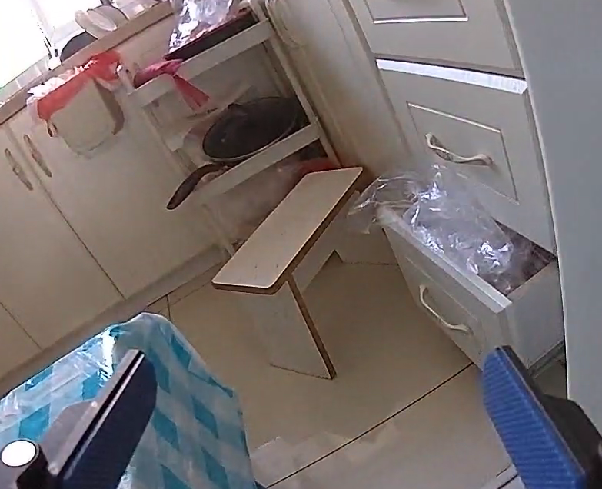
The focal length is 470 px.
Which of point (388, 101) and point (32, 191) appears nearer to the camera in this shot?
point (388, 101)

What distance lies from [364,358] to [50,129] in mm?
950

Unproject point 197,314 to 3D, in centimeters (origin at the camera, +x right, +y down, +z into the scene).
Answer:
(-29.2, 19.7, 131.2)

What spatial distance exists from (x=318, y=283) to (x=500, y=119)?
786mm

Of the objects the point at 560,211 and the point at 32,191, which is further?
the point at 32,191

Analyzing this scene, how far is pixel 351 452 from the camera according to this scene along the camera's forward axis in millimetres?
760

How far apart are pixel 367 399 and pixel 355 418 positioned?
0.148ft

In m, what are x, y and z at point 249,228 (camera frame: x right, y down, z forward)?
(-0.131, -0.040, 1.204)

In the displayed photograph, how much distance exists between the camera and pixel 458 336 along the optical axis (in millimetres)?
691

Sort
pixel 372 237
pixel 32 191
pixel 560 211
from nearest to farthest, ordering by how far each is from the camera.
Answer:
pixel 560 211, pixel 372 237, pixel 32 191

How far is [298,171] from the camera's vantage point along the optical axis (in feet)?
3.74

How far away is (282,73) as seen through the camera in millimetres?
1181

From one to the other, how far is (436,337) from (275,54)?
0.78 m

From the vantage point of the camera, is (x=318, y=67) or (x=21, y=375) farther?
(x=21, y=375)

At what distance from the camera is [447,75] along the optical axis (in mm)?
500

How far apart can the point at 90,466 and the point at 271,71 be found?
4.177ft

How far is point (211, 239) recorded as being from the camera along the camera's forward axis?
1427 millimetres

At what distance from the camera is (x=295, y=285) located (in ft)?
2.72

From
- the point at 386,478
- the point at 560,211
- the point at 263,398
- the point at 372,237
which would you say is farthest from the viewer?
the point at 372,237

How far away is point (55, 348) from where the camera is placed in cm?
140.9

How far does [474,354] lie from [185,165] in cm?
87.2

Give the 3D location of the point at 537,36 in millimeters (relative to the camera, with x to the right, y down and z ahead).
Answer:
(92, -82, 156)

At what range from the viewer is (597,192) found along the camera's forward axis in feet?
0.57
